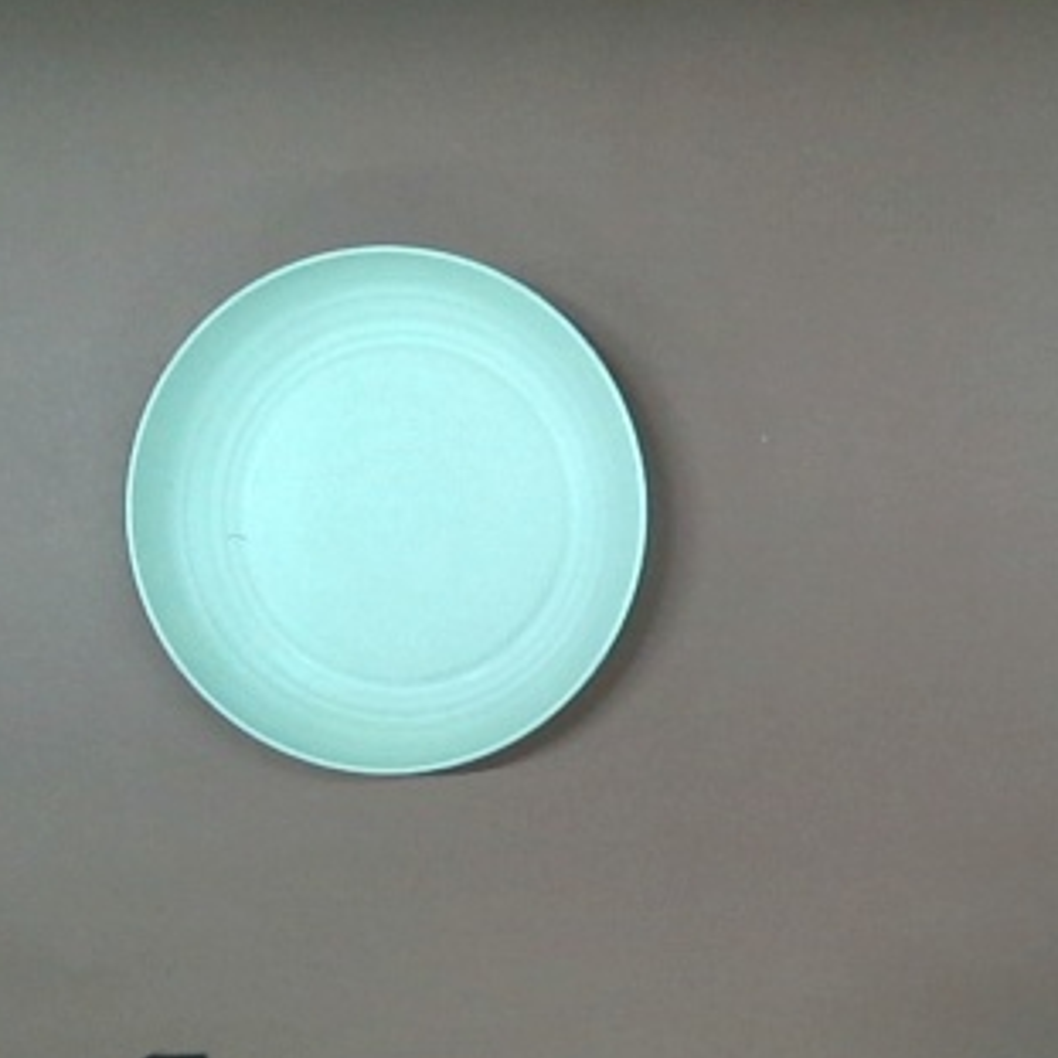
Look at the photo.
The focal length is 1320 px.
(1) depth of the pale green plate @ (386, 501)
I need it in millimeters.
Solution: 583 mm
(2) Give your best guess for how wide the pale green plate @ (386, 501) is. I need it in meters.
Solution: 0.226 m
